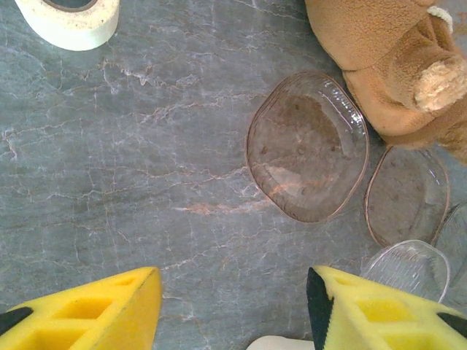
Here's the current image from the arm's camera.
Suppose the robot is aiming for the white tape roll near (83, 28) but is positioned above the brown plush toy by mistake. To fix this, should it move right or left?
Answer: left
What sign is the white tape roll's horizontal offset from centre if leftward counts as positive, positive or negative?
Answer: positive
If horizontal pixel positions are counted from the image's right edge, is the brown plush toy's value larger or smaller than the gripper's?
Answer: smaller
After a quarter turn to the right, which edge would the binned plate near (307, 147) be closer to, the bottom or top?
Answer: bottom
